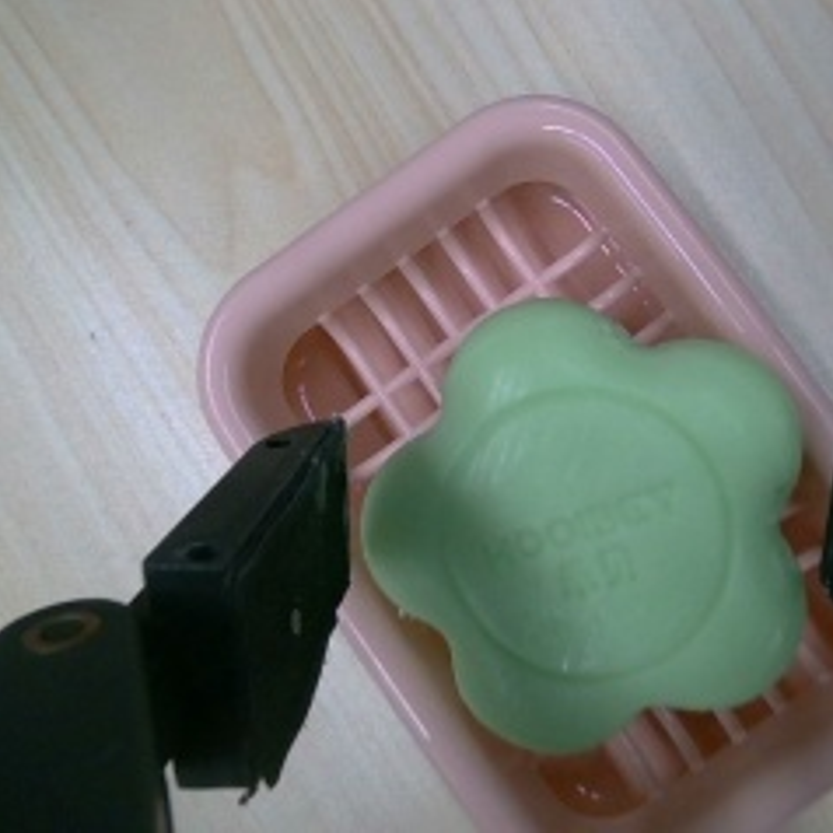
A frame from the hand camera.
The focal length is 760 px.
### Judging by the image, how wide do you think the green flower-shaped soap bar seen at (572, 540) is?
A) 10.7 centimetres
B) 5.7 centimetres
B

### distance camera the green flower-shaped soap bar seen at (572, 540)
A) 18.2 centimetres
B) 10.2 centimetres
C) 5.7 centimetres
B

